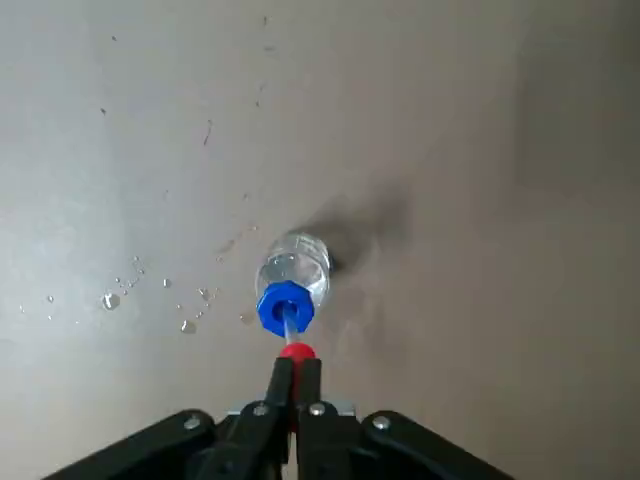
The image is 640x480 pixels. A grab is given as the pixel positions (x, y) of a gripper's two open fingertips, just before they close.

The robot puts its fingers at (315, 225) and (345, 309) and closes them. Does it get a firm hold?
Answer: No

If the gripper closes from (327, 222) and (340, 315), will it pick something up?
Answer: No

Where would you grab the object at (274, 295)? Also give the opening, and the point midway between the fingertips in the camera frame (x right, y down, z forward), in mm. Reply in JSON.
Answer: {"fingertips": [[234, 266], [354, 304]], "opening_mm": 87, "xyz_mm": [-18, 31, 269]}

